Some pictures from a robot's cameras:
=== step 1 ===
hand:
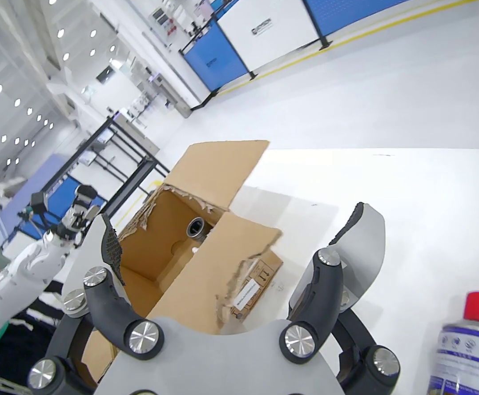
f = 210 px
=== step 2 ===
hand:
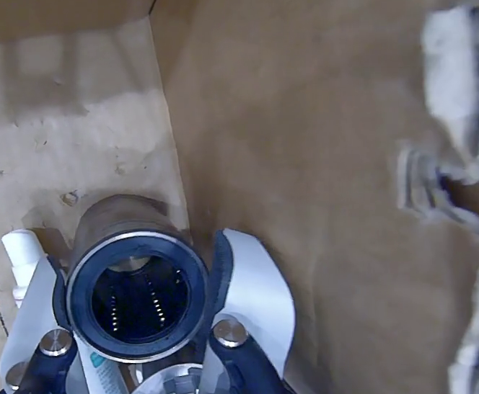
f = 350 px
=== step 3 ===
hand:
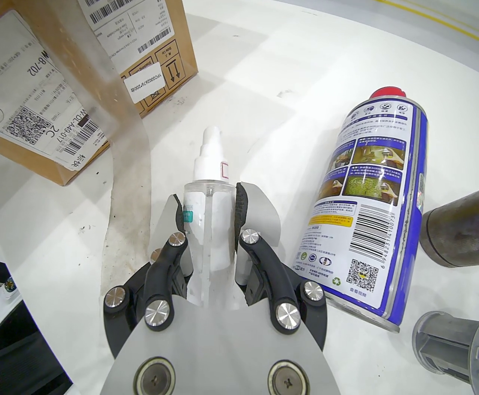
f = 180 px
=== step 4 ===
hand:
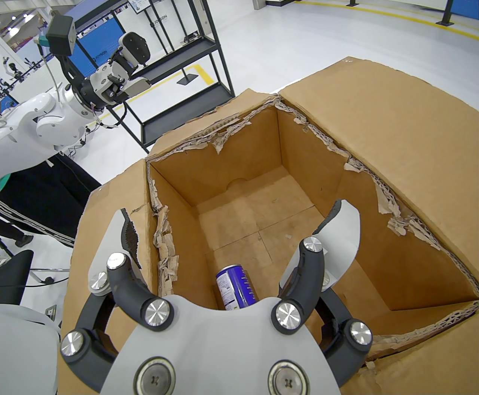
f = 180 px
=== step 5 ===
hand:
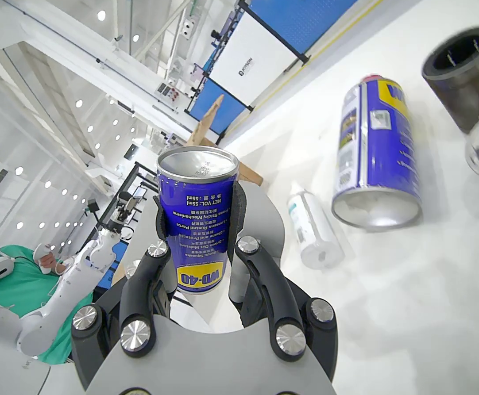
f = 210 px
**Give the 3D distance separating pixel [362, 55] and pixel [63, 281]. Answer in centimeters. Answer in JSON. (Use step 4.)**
{"result_cm": 312.5}

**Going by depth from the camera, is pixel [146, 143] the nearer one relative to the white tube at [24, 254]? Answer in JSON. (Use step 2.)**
{"result": false}

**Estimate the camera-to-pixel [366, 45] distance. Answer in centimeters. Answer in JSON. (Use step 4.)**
{"result_cm": 160.2}

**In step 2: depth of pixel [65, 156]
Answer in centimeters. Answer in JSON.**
{"result_cm": 16.3}

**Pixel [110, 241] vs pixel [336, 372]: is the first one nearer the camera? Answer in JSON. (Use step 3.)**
{"result": false}

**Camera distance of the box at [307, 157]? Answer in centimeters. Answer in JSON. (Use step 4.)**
{"result_cm": 25.1}

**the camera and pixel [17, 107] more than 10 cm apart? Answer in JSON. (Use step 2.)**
{"result": true}

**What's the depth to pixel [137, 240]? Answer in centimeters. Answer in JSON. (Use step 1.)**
{"result_cm": 50.5}

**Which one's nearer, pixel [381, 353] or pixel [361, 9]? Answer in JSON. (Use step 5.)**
{"result": "pixel [381, 353]"}

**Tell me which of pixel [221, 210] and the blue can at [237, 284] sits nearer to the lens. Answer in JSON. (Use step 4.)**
{"result": "blue can at [237, 284]"}

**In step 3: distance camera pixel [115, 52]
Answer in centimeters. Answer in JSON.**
{"result_cm": 17.4}

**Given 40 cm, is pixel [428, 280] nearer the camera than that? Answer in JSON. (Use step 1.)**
{"result": true}

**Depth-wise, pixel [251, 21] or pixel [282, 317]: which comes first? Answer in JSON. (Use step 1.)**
{"result": "pixel [282, 317]"}

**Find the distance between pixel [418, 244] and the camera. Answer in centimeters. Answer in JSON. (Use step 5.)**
{"result_cm": 17.6}

